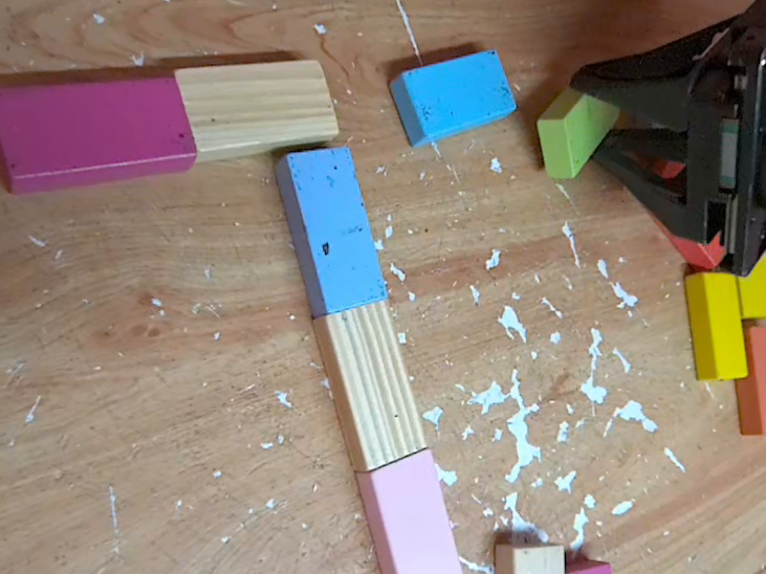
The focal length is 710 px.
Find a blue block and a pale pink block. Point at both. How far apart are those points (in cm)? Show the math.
Blue block: pixel (457, 94), depth ≈ 32.1 cm
Pale pink block: pixel (401, 491), depth ≈ 28.1 cm
Gap in the image plane ≈ 16.3 cm
Depth gap = 32.1 − 28.1 = 4.0 cm
Straight-line distance = √(gap in the image plane² + depth gap²) = √(16.3² + 4.0²) = 16.8 cm
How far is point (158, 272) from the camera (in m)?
0.26
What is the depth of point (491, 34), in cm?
35.4
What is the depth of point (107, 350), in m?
0.24
